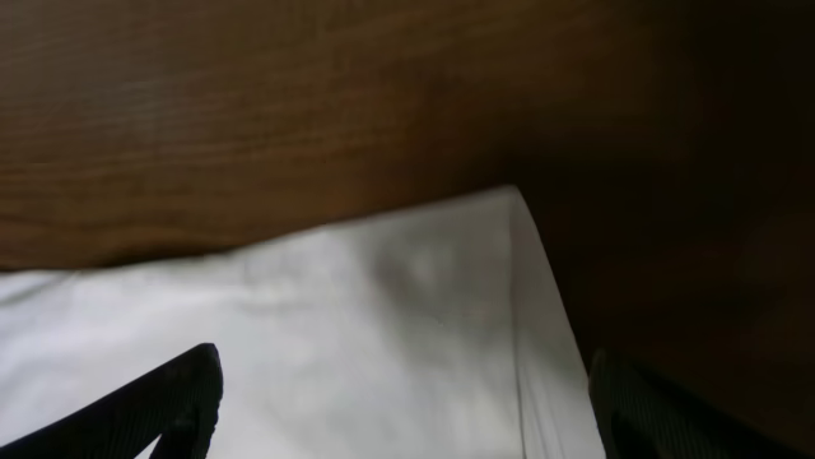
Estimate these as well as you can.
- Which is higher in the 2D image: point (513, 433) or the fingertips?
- The fingertips are higher in the 2D image.
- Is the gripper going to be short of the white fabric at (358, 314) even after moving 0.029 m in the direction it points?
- yes
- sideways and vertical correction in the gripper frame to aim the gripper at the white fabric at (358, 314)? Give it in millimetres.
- It's 17 mm to the left and 22 mm down in the gripper's frame.
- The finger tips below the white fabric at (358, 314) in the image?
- Yes.
